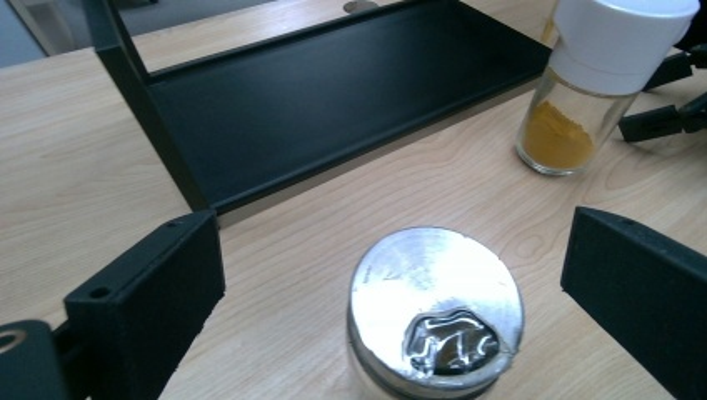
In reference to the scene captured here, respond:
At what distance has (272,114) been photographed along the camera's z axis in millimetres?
278

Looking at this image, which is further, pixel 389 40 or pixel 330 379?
pixel 389 40

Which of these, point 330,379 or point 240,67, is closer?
point 330,379

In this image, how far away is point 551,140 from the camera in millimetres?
224

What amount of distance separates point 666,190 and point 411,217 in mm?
168

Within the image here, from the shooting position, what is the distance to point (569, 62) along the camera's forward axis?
19.0 centimetres

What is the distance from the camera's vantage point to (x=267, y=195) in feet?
0.745

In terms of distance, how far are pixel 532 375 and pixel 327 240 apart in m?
0.118

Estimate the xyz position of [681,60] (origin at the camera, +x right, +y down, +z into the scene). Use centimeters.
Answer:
(25.9, -11.1, 28.5)

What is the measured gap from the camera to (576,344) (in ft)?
0.554

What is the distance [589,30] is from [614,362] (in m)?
0.156

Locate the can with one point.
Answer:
[434,314]

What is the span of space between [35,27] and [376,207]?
1525 mm

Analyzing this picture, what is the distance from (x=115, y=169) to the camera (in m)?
0.247

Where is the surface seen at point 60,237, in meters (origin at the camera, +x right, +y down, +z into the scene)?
(-0.169, 0.021, 0.207)

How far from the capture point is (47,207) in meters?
0.223

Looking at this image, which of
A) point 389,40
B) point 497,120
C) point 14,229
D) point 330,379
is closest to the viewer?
point 330,379

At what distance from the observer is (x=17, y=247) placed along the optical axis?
20.3cm
